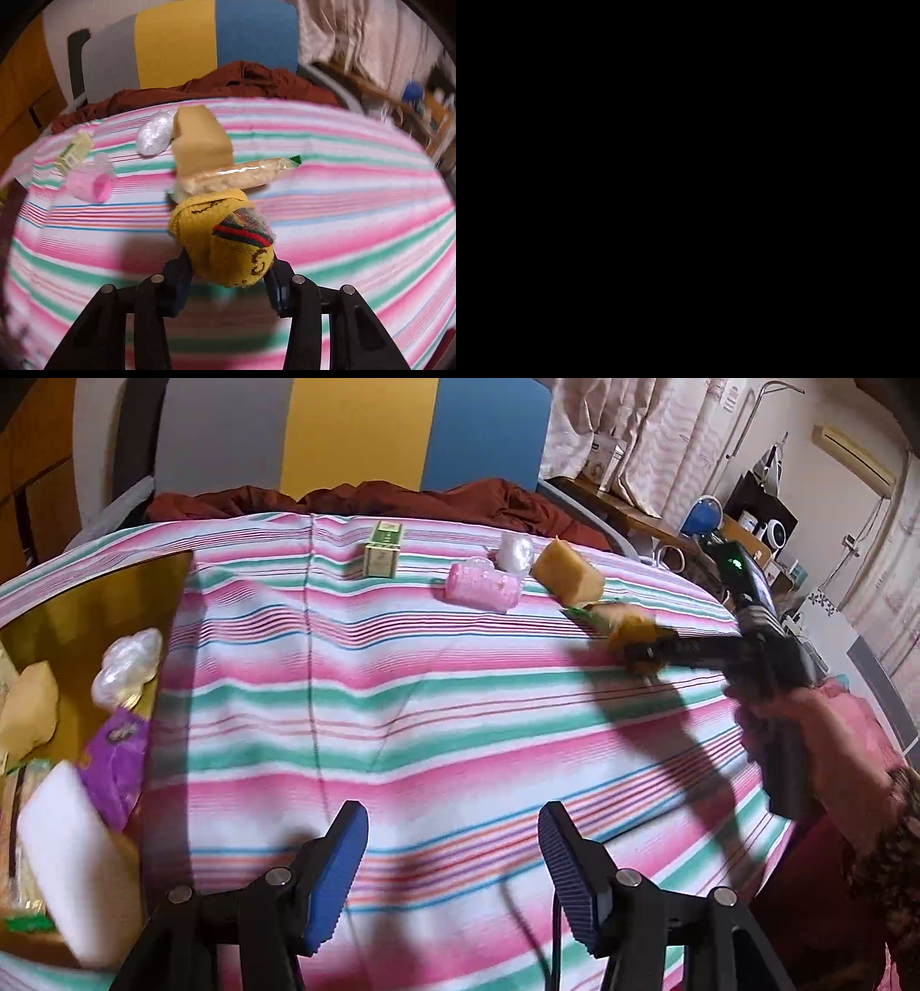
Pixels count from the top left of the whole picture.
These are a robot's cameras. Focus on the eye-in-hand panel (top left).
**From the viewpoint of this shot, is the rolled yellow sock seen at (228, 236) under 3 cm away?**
No

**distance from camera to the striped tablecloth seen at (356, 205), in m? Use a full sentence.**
Along the camera's viewing axis, the striped tablecloth seen at (356, 205) is 0.156 m out.

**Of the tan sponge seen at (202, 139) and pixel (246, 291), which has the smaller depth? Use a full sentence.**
The nearer to the camera, of the tan sponge seen at (202, 139) and pixel (246, 291), is pixel (246, 291).

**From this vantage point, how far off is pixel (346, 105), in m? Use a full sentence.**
Pixel (346, 105) appears at a camera distance of 0.365 m.

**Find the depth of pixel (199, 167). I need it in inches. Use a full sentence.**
Measured from the camera, pixel (199, 167) is 6.1 in away.

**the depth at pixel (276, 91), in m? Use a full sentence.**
Measured from the camera, pixel (276, 91) is 0.408 m away.

